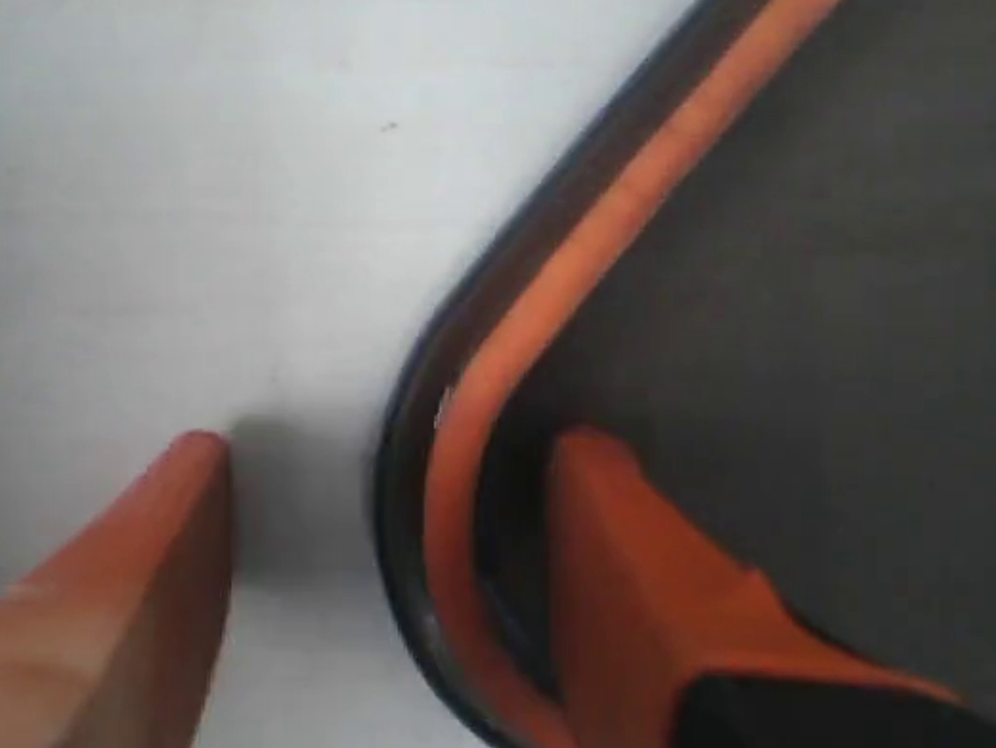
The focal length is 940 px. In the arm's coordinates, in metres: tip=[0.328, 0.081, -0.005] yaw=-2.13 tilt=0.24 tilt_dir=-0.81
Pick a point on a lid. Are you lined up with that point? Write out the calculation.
Lid: at (824, 255)
Going straight down, the gripper lands at: (392, 484)
Gap right in the image: about 0.061 m
Gap up in the image: about 0.031 m
Image right, in the arm's axes = (cos(yaw), sin(yaw)) = (cos(-2.13), sin(-2.13)) = (-0.531, -0.848)
Image up, in the arm's axes = (-sin(yaw), cos(yaw)) = (0.848, -0.531)
Move = gap right * image right + gap up * image up = 0.061 * (-0.531, -0.848) + 0.031 * (0.848, -0.531) = (-0.006, -0.068) m
Goal = tip + move = (0.328, 0.081) + (-0.006, -0.068) = (0.322, 0.013) m
Distance to move = sqrt((-0.006)^2 + (-0.068)^2) = 0.068 m
Lined up (within 0.02 m)? 0.068 >= 0.02, so no
